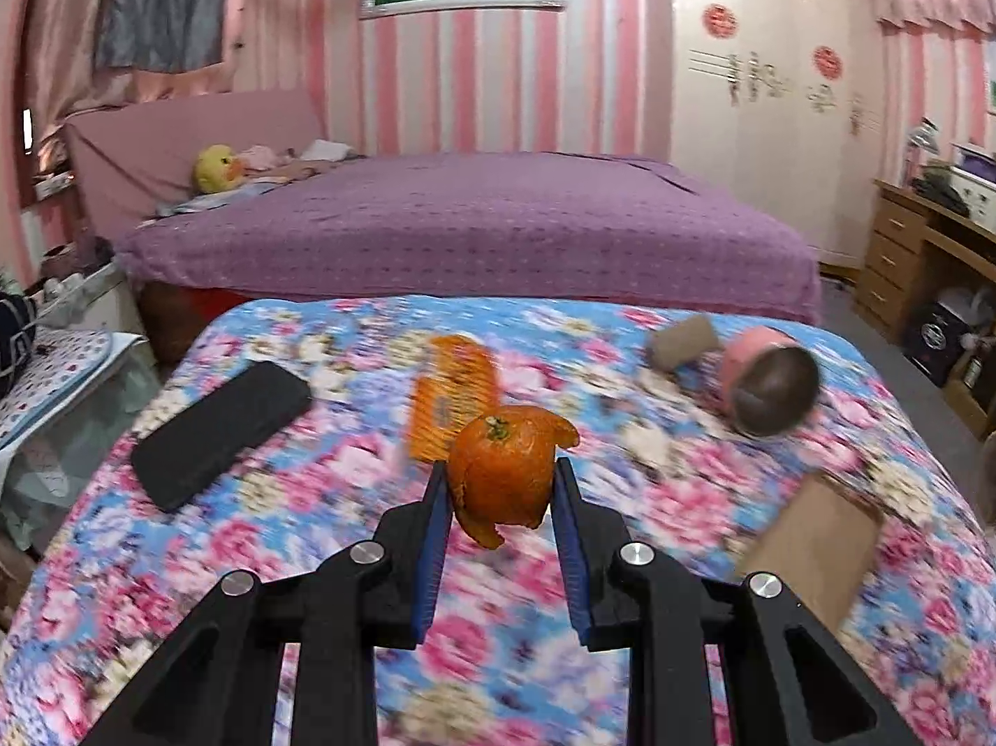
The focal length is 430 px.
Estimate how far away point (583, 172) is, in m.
1.484
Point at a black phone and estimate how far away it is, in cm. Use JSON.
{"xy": [221, 433], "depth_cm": 25.8}
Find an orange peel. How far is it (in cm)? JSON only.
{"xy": [501, 486], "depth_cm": 10.1}
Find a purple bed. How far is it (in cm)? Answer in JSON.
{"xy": [473, 238], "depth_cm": 91.6}
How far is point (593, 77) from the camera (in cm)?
226.0
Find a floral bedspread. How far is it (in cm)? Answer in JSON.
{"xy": [333, 482], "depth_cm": 24.8}
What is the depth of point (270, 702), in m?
0.047
